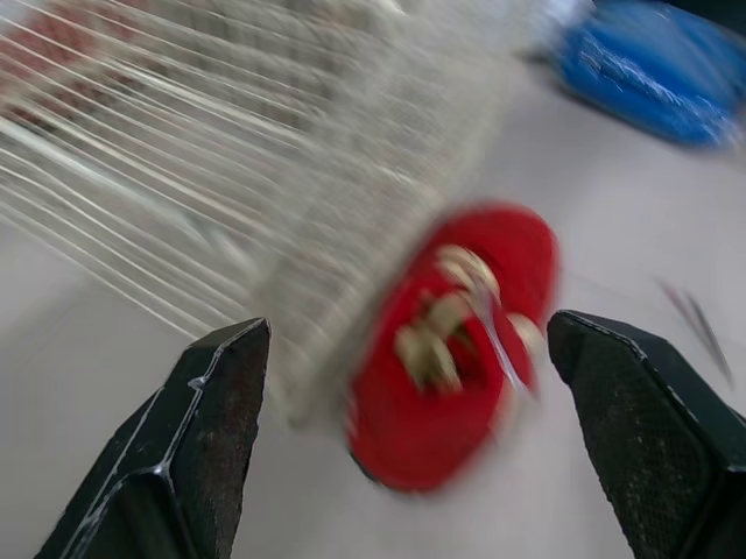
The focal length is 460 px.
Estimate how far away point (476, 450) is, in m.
0.173
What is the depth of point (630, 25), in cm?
38.8
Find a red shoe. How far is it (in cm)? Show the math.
Location: (464, 315)
Edges: (380, 319), (533, 377)
Apparent span = √((533 − 380)² + (377 − 319)²) = 164 px
True span ≈ 6.3 cm
Depth = focal length × true span ÷ apparent span = 460 × 6.3 ÷ 164 = 17.7 cm
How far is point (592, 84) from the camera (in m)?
0.378
